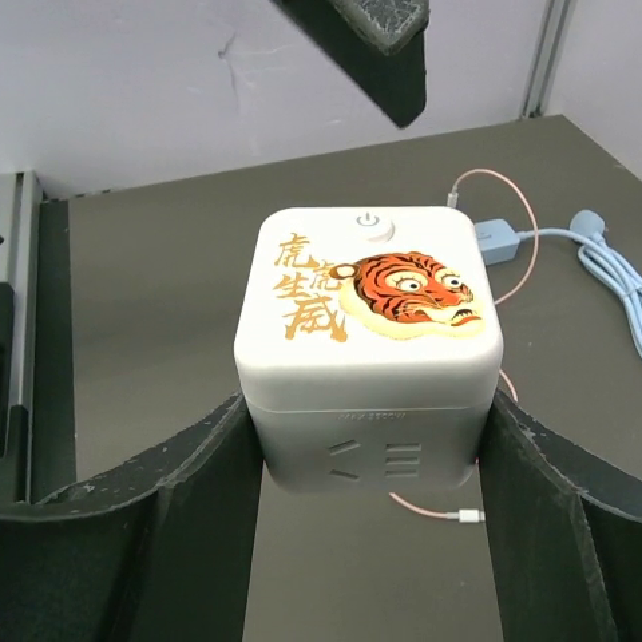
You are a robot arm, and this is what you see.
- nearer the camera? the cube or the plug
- The cube
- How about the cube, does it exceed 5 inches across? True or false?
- False
